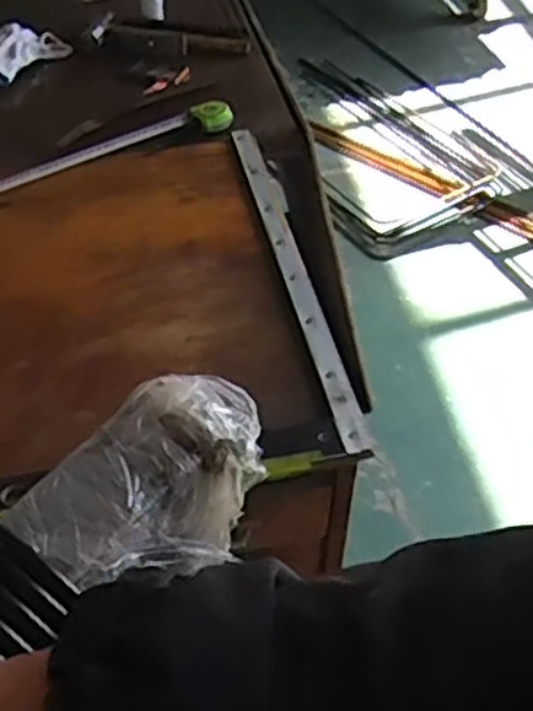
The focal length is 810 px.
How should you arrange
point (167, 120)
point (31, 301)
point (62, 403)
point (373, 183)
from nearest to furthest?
point (62, 403), point (31, 301), point (167, 120), point (373, 183)

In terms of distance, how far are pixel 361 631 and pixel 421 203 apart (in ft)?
7.61

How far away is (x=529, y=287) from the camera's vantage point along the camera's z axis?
2243 millimetres

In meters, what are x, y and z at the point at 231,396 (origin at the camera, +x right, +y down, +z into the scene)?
(-0.021, 0.024, 0.477)

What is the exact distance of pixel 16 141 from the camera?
129.0 centimetres

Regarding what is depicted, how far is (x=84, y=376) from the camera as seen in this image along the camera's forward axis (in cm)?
96.9

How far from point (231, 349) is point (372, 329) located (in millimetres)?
1046

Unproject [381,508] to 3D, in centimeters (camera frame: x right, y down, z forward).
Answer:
(24.1, 32.2, 171.7)

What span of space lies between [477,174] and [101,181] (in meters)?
1.57

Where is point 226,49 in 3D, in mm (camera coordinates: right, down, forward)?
(-75, -576, 1528)

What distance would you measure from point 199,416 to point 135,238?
0.74m

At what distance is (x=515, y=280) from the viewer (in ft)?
7.35

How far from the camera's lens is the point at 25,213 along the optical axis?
3.867 ft

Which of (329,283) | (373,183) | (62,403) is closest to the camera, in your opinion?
(62,403)

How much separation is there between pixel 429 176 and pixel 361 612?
2.38 m

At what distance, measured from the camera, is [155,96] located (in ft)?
4.64

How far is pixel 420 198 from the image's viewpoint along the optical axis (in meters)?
2.50

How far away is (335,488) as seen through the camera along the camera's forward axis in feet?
3.13

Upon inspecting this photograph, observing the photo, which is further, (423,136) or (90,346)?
(423,136)

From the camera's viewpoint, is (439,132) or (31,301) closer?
(31,301)

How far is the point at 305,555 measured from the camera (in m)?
1.04

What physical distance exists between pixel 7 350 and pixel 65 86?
0.63m

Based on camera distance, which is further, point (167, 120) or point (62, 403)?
point (167, 120)
